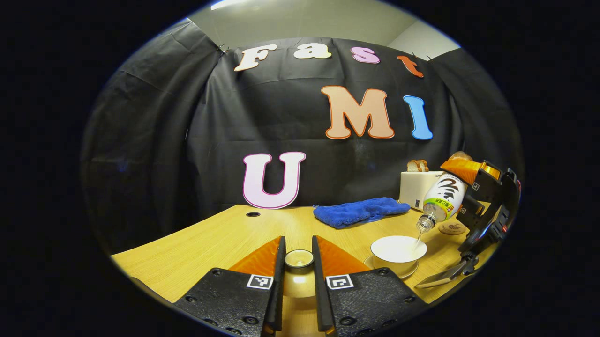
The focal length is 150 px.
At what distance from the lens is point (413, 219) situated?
0.362m

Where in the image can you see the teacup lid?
[298, 282]

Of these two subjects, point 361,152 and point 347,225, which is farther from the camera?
point 361,152

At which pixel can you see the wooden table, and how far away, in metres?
[211, 244], 0.265 metres

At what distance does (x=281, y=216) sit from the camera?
1.750ft

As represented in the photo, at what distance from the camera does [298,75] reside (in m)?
0.655

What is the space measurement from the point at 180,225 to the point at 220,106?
700 mm

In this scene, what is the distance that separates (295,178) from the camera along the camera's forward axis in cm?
66.8

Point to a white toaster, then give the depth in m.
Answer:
(416,187), 0.443 m

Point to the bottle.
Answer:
(443, 197)

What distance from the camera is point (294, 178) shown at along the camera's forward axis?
0.668 m

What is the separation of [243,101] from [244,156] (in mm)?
338

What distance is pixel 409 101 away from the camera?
583 mm

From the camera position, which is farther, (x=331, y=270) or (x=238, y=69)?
(x=238, y=69)

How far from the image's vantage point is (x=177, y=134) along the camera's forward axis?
472mm

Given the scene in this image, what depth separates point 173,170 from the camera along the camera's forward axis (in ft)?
1.557

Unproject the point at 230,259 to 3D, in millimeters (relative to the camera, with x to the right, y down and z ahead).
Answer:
(-129, 185, 216)

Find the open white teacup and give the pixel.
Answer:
(398, 247)

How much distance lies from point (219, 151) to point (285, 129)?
0.350 m

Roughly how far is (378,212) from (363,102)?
58.6cm

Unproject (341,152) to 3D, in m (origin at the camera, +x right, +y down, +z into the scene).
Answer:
(0.193, -0.106, 0.662)

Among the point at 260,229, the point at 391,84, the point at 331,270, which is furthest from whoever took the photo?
the point at 391,84

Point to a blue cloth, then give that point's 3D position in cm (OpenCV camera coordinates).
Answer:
(361, 210), at (19.2, 13.4, 42.5)
